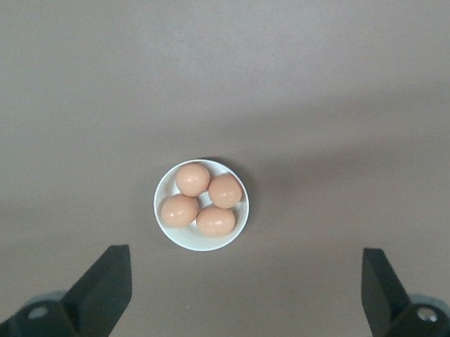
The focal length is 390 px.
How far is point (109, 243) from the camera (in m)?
0.546
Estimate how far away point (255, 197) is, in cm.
53.7
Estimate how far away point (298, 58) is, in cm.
51.4
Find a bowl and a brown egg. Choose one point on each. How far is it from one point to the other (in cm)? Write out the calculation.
Bowl: at (189, 239), depth ≈ 50.6 cm
Brown egg: at (226, 191), depth ≈ 48.3 cm
Gap in the image plane ≈ 8.3 cm
Depth gap = 50.6 - 48.3 = 2.3 cm
Straight-line distance = sqrt(gap in the image plane^2 + depth gap^2) = sqrt(8.3^2 + 2.3^2) = 8.6 cm
